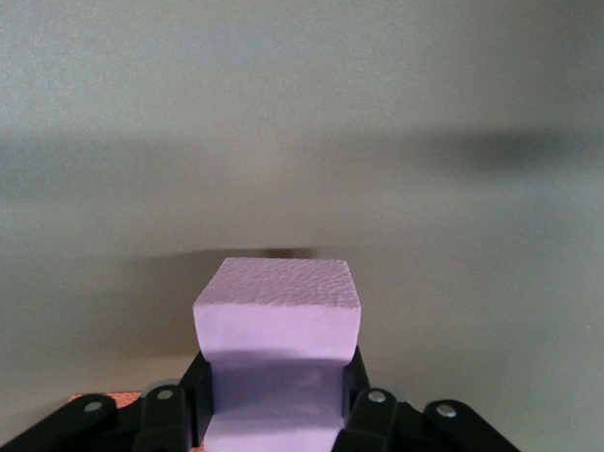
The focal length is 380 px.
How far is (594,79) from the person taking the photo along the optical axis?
21.2 cm

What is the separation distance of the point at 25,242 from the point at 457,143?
9.46 inches

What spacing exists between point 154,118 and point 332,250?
11.9cm

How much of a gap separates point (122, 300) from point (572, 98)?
28.1 centimetres

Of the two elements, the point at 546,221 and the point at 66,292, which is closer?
the point at 66,292

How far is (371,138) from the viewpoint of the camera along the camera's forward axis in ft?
0.676

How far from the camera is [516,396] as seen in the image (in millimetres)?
275

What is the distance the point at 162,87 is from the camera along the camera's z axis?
7.32 inches

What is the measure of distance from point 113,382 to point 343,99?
8.46 inches

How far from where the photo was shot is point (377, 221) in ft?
0.723

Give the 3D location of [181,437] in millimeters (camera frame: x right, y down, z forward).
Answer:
(-29, 50, 88)

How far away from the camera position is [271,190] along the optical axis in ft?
0.681

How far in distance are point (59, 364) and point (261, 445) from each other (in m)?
0.152

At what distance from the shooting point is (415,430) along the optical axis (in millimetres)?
106

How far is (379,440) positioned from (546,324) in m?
0.230

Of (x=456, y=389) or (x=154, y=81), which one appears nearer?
(x=154, y=81)

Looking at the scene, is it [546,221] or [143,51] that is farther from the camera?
[546,221]

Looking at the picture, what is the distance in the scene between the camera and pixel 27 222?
0.196 metres

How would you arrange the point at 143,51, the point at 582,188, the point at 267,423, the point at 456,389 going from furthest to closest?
the point at 456,389 → the point at 582,188 → the point at 143,51 → the point at 267,423

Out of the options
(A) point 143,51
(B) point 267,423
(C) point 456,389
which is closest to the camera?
(B) point 267,423

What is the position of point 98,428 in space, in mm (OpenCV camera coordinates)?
(-55, 55, 101)

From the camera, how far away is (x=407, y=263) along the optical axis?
0.759 feet

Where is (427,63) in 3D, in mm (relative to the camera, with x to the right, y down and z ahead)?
(66, -85, 198)
